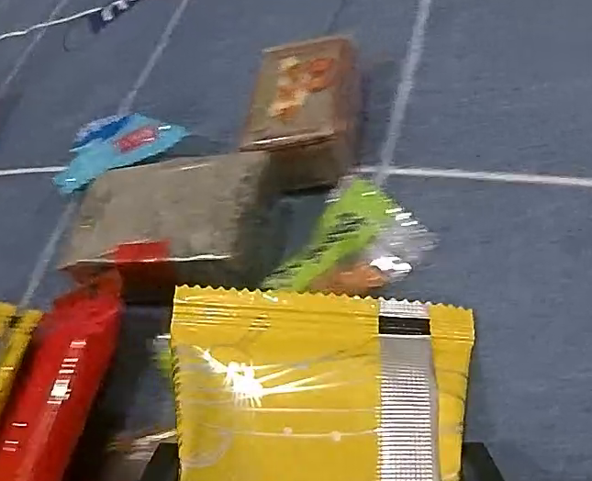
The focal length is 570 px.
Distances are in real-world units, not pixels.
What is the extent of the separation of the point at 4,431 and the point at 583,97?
0.665 feet

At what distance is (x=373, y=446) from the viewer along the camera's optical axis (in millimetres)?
103

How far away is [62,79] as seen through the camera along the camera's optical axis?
0.280 meters

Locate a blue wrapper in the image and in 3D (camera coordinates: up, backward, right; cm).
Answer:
(120, 147), at (3.2, -18.2, -5.9)

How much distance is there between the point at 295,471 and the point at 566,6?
0.623 ft

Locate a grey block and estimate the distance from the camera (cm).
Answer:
[175, 220], 15.2 cm

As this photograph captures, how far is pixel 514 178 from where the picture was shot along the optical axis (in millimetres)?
155

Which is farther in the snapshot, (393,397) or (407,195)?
(407,195)

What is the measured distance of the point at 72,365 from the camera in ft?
0.450

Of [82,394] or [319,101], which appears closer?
[82,394]

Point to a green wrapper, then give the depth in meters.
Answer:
(340, 239), 0.151 meters

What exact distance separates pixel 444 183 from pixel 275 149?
0.050 metres

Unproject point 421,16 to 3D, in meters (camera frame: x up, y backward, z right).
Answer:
(0.089, -0.206, 0.048)

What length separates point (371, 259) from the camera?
5.89 inches

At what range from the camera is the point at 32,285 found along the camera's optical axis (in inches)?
7.94

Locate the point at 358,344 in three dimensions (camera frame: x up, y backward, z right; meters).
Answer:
(-0.022, -0.115, 0.013)

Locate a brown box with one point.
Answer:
[304,101]

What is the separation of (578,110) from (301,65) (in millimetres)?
89

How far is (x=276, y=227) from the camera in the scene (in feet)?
0.540

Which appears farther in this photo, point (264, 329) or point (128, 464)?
point (128, 464)

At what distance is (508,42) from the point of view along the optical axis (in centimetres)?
18.4
